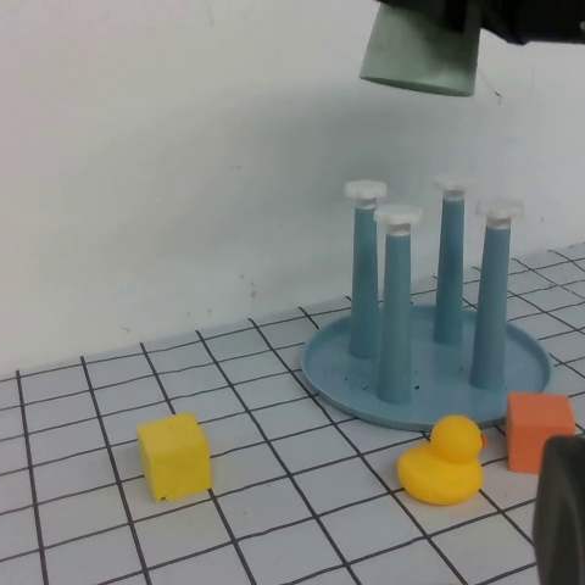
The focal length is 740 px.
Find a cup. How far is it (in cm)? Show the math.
Location: (421, 55)
Opposite edges: (369, 43), (477, 54)
Span in the image = √((477 - 369)² + (54 - 43)²) = 109 px
Physical span ≈ 5.8 cm
Distance from the camera = focal length × physical span / span in the image = 740 × 5.8 / 109 = 39.4 cm
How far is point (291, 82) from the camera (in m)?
0.596
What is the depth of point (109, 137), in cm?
55.0
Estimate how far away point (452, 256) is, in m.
0.571
